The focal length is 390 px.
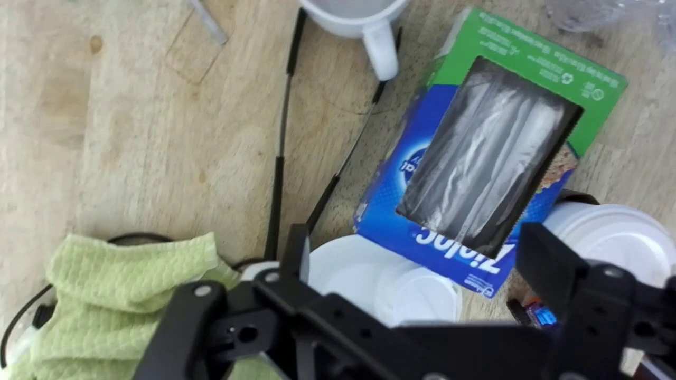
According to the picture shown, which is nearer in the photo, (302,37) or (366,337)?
(366,337)

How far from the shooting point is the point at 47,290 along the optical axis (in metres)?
0.42

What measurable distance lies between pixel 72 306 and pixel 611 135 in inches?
21.65

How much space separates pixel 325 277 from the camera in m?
0.38

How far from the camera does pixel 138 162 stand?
389mm

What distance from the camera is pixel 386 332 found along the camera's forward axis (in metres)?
0.09

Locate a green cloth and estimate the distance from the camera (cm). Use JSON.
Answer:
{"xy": [121, 295], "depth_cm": 37.2}

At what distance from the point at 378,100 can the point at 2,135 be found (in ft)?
1.24

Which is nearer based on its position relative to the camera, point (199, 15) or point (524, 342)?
point (524, 342)

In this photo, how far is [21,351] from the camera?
434 millimetres

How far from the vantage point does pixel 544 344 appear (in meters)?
0.09

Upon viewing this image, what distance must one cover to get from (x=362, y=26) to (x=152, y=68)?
22.4 centimetres

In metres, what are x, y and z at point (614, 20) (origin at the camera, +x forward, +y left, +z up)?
(0.335, -0.236, 0.149)

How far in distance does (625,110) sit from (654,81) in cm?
3.4

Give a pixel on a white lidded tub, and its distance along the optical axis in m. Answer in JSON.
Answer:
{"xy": [623, 243], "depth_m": 0.290}

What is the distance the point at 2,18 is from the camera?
0.37 metres

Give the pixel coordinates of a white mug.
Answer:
(354, 18)

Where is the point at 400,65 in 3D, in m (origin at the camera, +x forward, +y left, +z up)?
(0.357, -0.054, 0.118)

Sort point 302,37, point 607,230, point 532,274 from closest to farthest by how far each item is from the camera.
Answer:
point 532,274 < point 607,230 < point 302,37

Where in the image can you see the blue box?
[393,208]

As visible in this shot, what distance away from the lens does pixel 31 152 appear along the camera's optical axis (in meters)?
0.39
